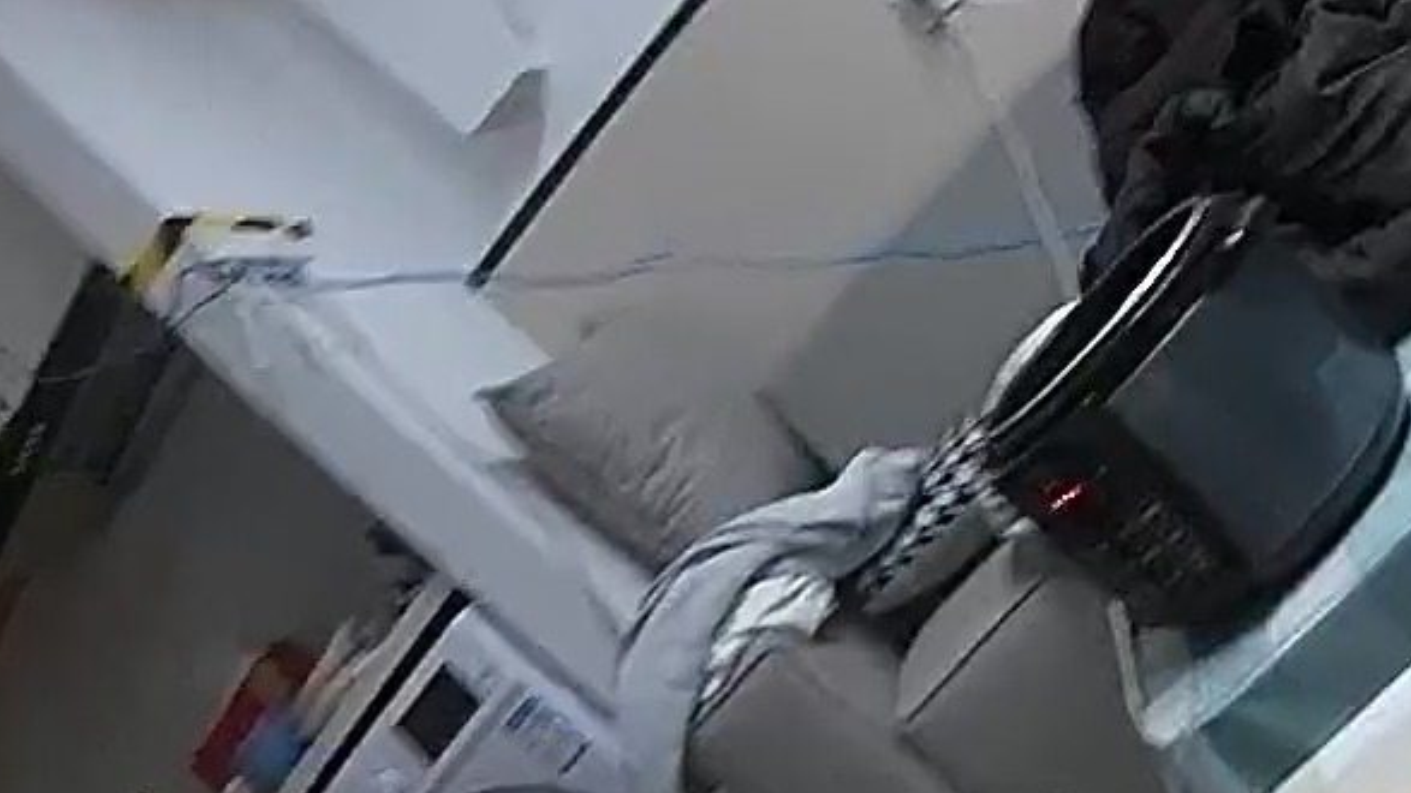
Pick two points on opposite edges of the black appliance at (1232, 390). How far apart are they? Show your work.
Actual span ≈ 27.5 cm
Edge pixels: (1067, 556), (1332, 291)
Span in the image = √((1332 − 1067)² + (556 − 291)²) = 375 px
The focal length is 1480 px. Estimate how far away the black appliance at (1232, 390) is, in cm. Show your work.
Distance = focal length × actual span / span in the image = 1480 × 27.5 / 375 = 108.5 cm
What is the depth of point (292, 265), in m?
2.093
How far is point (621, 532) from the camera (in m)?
2.141
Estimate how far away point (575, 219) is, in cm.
256.5
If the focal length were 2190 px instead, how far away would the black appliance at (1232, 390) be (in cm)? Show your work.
Distance = focal length × actual span / span in the image = 2190 × 27.5 / 375 = 160.6 cm
